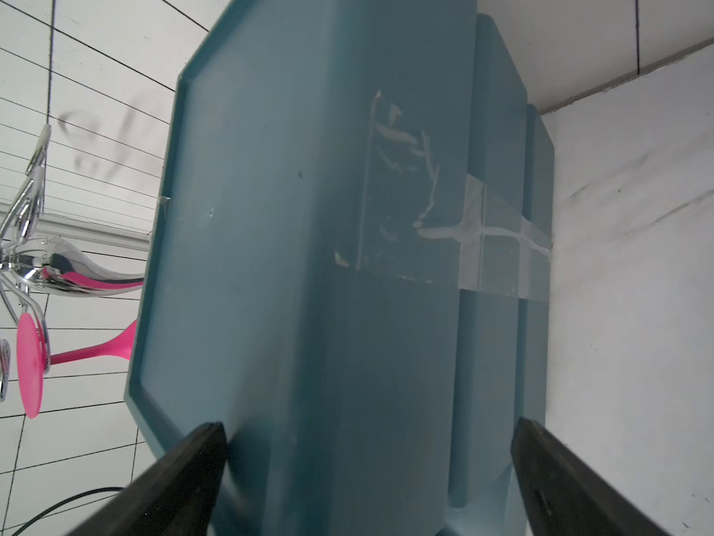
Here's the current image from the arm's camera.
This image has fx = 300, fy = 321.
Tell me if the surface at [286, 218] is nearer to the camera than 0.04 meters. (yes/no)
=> No
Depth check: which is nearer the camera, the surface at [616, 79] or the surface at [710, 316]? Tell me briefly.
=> Looks like the surface at [710, 316].
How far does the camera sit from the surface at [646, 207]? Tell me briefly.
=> It's 0.198 meters away.
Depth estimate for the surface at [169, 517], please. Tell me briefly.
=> Approximately 0.072 meters.
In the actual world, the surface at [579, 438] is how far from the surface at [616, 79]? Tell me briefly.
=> Around 0.251 meters.
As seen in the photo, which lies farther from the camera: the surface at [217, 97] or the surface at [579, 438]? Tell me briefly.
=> The surface at [579, 438], I'd say.
